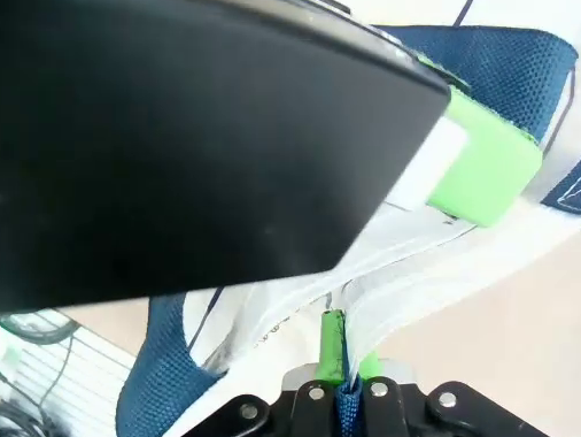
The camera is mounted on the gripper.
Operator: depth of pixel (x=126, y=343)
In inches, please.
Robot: approximately 15.2 inches
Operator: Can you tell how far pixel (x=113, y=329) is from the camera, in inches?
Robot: approximately 15.1 inches
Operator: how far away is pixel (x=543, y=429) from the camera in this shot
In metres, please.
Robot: approximately 0.431 metres
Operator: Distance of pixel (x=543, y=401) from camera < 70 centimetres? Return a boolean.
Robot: true
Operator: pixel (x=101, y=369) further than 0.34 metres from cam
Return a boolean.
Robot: true
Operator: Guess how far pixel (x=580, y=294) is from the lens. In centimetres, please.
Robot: approximately 38.0 centimetres
